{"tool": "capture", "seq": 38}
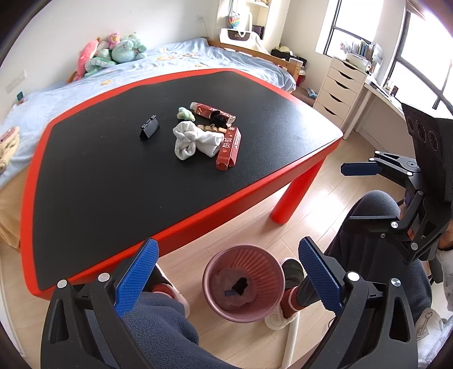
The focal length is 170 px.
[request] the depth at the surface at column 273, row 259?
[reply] 42.4 centimetres or so.
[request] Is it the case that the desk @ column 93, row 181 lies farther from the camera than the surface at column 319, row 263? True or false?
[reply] true
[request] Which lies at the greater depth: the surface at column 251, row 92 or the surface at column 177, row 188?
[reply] I think the surface at column 251, row 92.
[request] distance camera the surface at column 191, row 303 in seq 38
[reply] It's 50.4 centimetres away.
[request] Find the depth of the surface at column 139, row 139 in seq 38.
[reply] Estimated at 25.2 centimetres.
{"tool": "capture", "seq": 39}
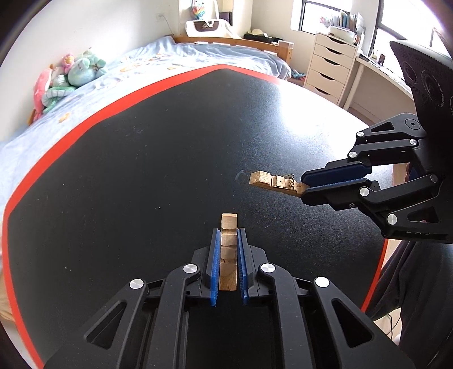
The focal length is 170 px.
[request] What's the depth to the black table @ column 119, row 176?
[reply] The camera is 17.2 centimetres from the black table @ column 119, row 176.
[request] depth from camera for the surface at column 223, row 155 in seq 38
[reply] Around 22.8 centimetres.
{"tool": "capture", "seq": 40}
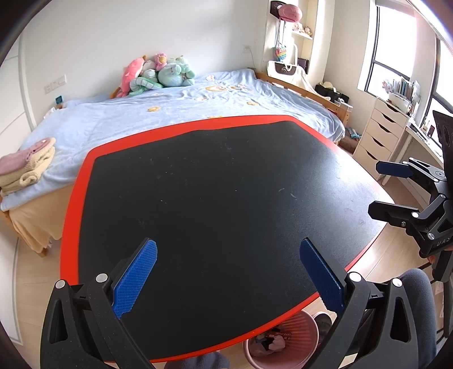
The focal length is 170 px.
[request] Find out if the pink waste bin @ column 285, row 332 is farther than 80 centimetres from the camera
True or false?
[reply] false
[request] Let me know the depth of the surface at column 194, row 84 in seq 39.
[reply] It's roughly 31.0 centimetres from the lens.
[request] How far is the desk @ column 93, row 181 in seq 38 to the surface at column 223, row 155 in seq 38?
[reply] Around 19.1 centimetres, point to point.
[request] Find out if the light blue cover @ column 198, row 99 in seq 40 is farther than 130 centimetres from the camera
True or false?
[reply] false
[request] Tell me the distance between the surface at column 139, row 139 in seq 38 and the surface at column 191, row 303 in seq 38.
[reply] Close to 53.2 centimetres.
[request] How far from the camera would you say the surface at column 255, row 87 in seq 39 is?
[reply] That's 30.9 centimetres.
